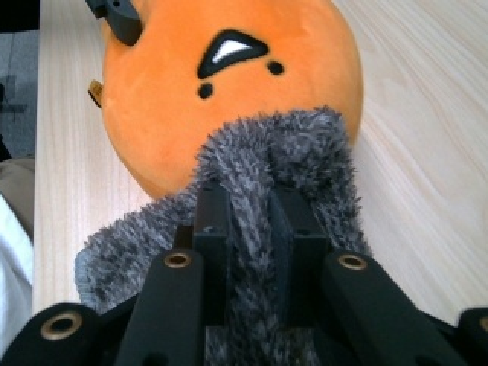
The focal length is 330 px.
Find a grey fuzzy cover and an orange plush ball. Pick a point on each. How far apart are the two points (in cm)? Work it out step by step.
Grey fuzzy cover: pixel (287, 148), depth ≈ 8.9 cm
Orange plush ball: pixel (229, 60), depth ≈ 13.7 cm
Gap in the image plane ≈ 4.4 cm
Depth gap = 13.7 − 8.9 = 4.8 cm
Total distance = √(gap in the image plane² + depth gap²) = √(4.4² + 4.8²) = 6.5 cm
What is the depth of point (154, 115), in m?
0.139
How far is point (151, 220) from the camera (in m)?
0.097
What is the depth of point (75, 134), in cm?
23.4
